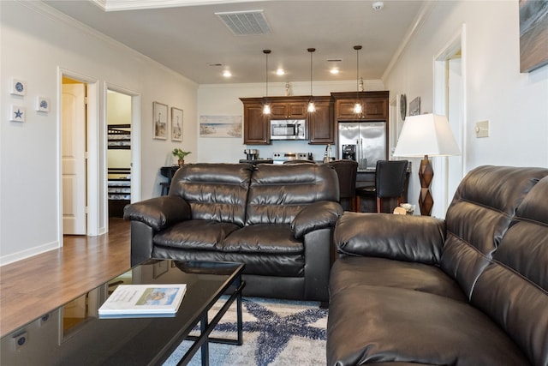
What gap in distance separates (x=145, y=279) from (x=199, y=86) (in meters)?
7.05

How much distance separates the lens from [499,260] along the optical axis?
126cm

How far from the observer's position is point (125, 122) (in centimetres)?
694

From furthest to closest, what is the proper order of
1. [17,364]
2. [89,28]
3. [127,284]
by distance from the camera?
[89,28] → [127,284] → [17,364]

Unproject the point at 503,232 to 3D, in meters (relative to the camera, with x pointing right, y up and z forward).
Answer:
(0.88, -0.19, 1.32)

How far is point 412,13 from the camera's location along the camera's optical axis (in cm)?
407

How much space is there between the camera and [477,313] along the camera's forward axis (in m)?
1.15

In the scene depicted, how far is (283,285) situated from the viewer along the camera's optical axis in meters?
2.37

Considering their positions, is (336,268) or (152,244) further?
(152,244)

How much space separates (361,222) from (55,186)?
3.77 m

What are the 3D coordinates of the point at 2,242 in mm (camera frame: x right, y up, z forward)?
(-2676, -583, 3404)

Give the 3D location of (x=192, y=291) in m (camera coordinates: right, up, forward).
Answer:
(-0.36, -0.48, 1.53)

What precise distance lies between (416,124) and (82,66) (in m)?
4.18

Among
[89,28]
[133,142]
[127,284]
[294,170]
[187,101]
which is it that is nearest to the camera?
[127,284]

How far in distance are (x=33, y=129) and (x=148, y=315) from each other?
137 inches

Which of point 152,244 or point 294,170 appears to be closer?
point 152,244

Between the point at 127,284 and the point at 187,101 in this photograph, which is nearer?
the point at 127,284

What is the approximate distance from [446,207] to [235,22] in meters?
3.32

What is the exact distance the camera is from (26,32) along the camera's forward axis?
12.0 ft

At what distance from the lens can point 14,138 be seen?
3562 mm

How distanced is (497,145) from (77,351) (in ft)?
8.22

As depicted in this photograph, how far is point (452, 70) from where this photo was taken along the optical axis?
3510 mm

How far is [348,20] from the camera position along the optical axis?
430cm
